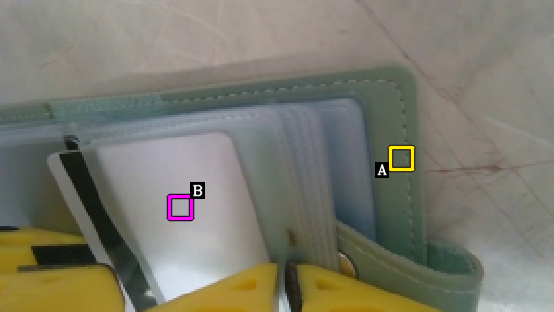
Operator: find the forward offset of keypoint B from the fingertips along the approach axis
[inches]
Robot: 0.3in
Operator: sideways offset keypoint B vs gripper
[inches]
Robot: left 1.0in
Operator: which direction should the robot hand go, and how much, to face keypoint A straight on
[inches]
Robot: right 0.9in and up 1.4in
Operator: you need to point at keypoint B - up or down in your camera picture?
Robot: up
